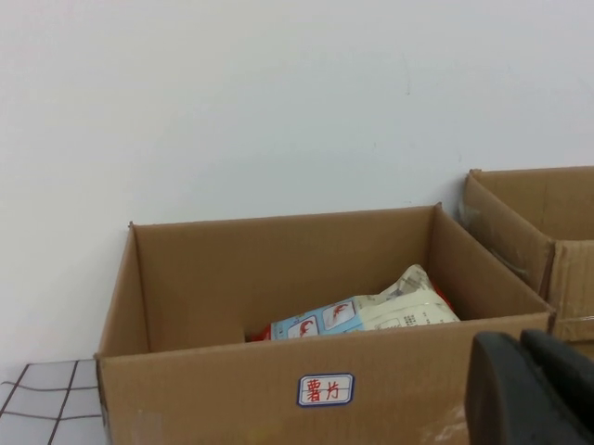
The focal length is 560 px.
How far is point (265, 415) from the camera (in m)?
0.37
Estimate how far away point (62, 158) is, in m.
0.50
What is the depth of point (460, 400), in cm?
40.3
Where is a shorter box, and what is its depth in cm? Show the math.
Pixel: (233, 388)
Endpoints: (106, 325), (547, 325)
Size in pixels = 547 - 106 = 441 px
Real size ≈ 30.1 cm
Distance from the camera = focal length · real size / size in pixels = 560 · 30.1 / 441 = 38.2 cm
